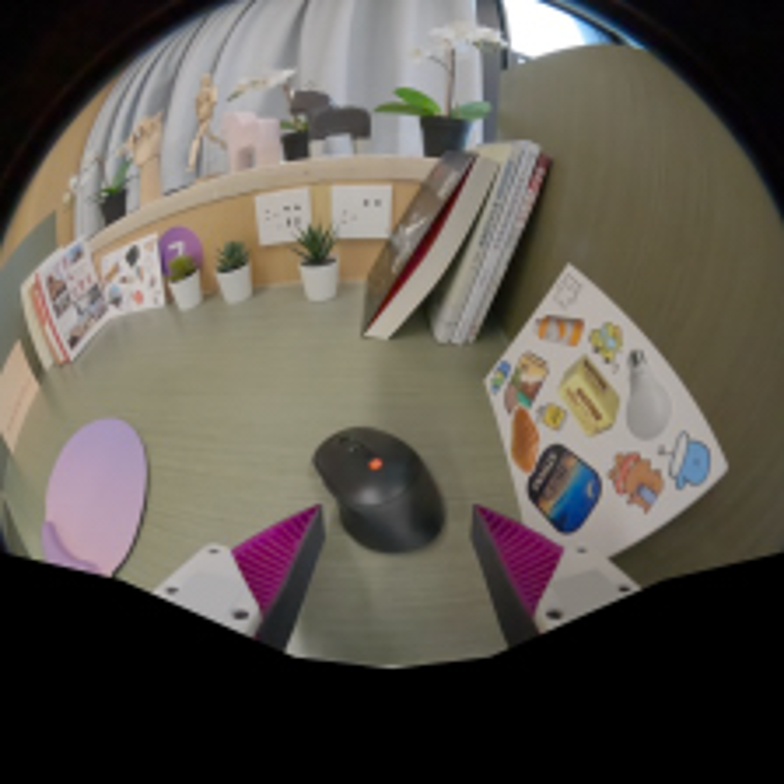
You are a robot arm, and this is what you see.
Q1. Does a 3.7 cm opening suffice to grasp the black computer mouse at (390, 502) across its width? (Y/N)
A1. N

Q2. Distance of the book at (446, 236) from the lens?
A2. 26.9 cm

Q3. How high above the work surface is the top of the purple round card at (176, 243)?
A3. 13.8 cm

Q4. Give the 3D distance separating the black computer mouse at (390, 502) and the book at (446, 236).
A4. 24.3 cm

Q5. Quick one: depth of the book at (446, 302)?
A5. 33.4 cm

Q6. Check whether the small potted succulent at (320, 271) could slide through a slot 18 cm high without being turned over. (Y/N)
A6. Y

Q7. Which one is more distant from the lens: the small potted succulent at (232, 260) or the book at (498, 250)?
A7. The small potted succulent

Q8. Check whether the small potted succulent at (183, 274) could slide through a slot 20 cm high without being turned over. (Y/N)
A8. Y

